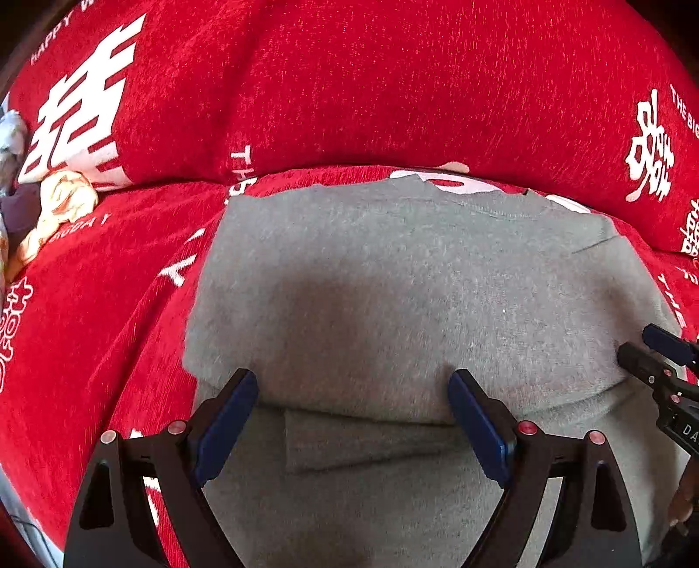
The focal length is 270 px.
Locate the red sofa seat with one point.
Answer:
(88, 306)

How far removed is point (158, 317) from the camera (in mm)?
177

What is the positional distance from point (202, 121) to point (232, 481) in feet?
1.077

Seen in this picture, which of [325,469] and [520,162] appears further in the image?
[520,162]

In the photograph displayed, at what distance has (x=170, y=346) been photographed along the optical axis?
0.503ft

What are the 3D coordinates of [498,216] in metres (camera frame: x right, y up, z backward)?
(0.121, 0.068, -0.191)

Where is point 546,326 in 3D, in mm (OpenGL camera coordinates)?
(123, -18, -138)

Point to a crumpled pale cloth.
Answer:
[61, 197]

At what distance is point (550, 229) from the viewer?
0.187 meters

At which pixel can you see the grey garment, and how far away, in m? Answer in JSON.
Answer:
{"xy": [393, 284], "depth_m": 0.154}

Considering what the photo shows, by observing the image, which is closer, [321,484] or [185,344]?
[321,484]

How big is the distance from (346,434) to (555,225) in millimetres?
243

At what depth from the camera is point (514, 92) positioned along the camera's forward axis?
0.561 ft

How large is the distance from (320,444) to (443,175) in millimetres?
296

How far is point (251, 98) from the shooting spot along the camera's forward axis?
210 millimetres

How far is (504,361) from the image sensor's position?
11.9cm

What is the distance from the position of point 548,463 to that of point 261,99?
0.333 meters

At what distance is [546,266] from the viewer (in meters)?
0.167

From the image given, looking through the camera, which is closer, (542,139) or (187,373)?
(187,373)

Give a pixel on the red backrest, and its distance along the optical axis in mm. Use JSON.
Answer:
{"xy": [371, 88], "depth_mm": 196}

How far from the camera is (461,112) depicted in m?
0.204
